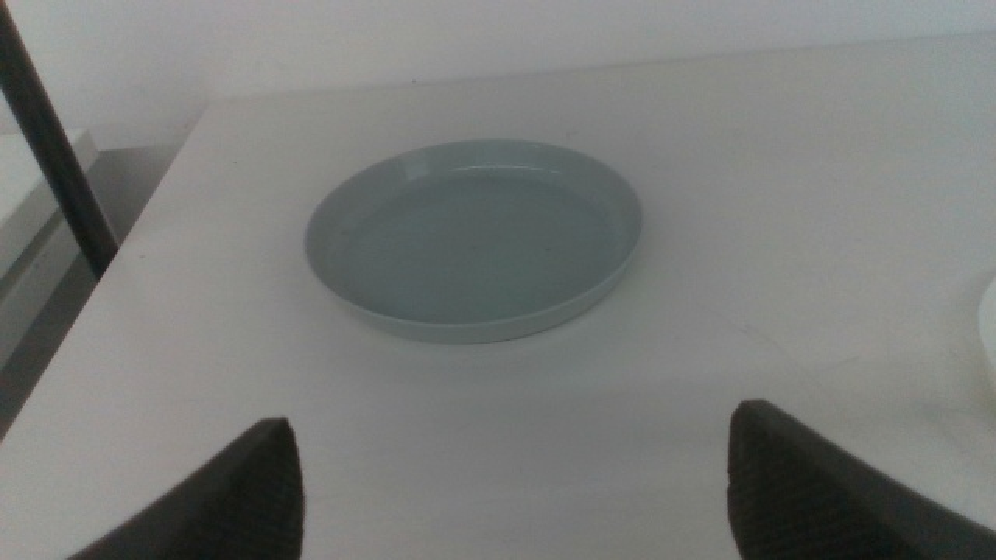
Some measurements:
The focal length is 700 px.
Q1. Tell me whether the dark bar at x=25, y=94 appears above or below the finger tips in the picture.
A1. above

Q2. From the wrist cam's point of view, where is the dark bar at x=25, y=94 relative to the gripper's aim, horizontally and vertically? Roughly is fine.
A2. 25 cm to the left and 3 cm up

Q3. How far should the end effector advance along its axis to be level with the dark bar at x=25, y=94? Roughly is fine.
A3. ~28 cm

